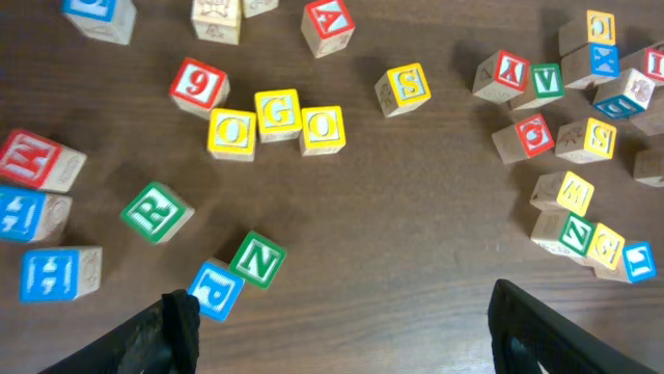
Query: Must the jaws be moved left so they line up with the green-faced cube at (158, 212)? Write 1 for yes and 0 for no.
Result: 1
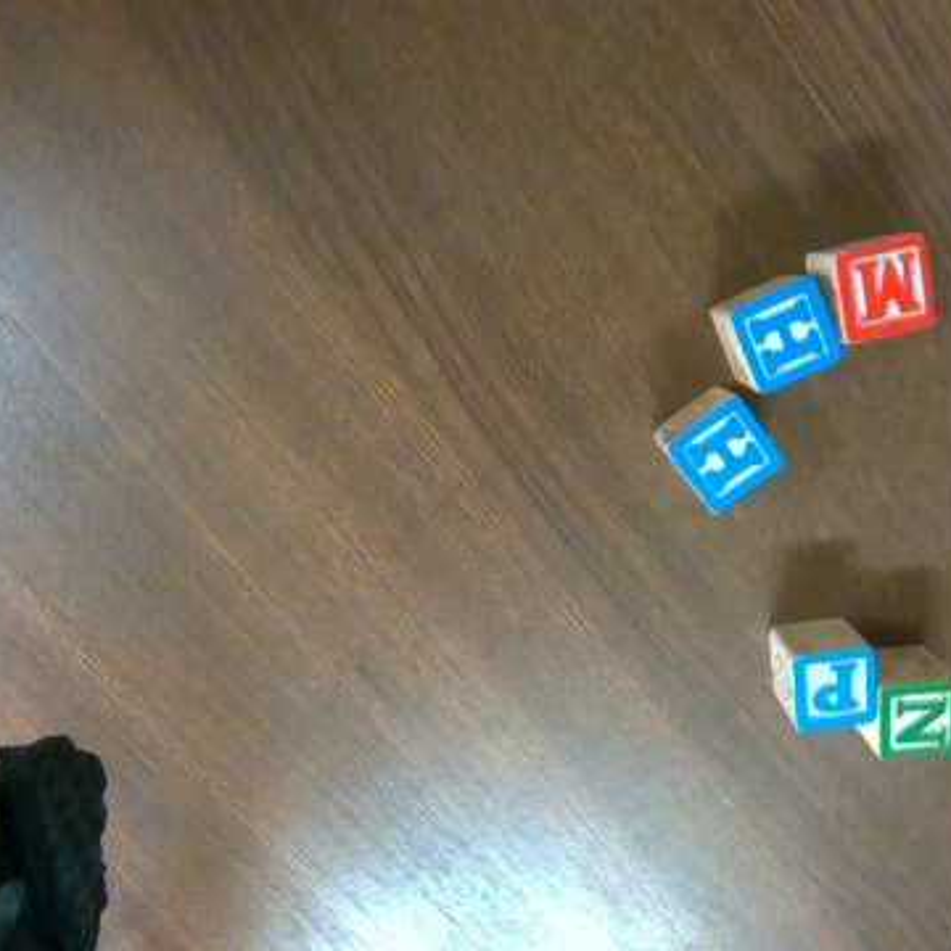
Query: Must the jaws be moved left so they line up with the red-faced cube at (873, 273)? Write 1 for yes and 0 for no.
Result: 0
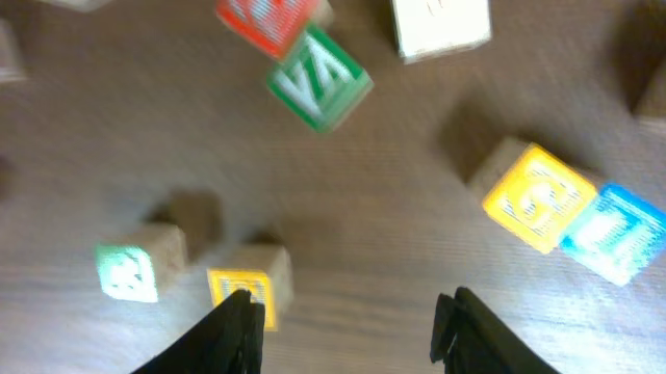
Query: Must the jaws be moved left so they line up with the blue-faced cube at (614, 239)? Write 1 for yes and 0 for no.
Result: 0
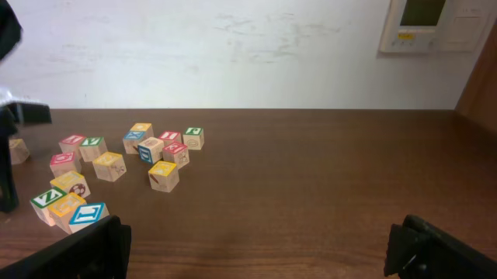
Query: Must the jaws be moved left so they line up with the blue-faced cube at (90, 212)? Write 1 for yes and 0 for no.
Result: 1
